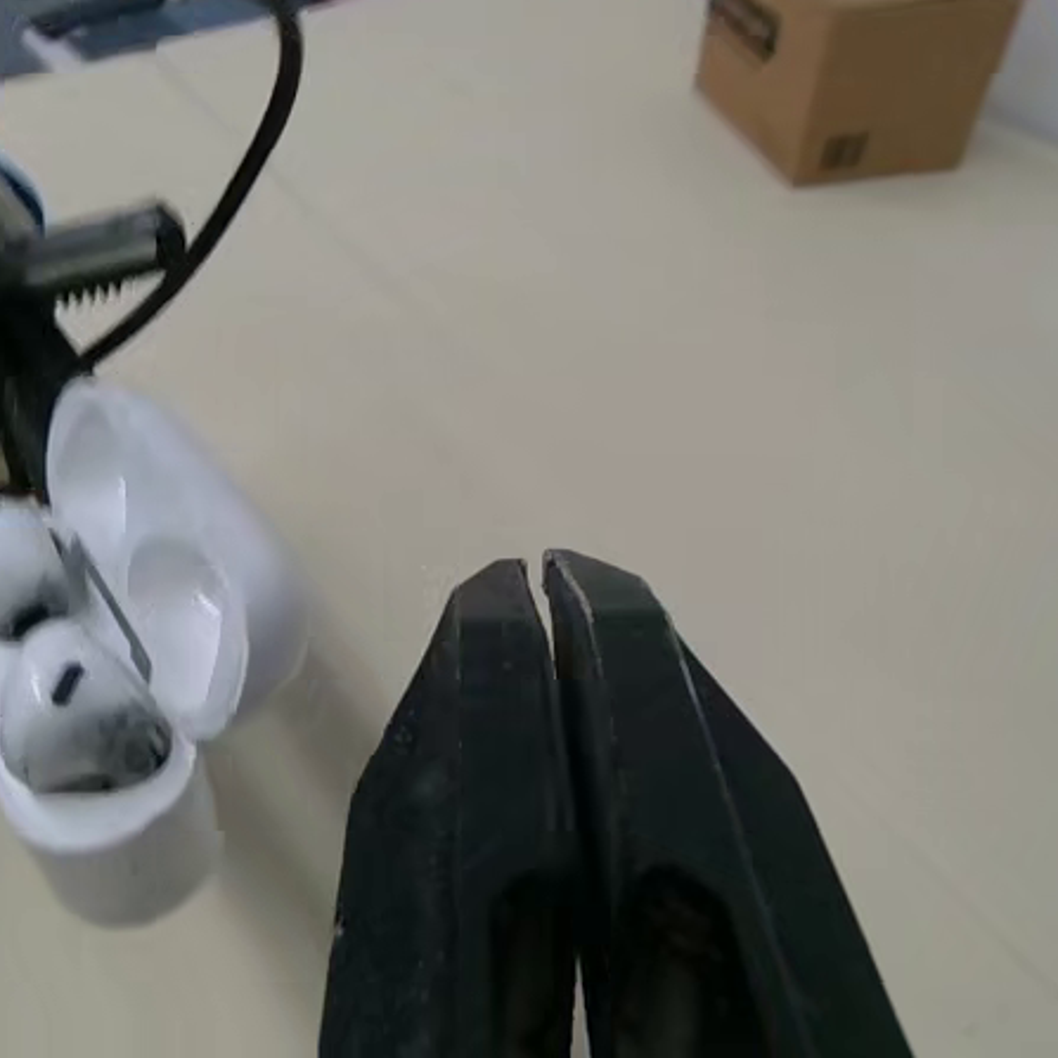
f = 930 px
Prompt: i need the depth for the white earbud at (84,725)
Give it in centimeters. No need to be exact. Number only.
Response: 9

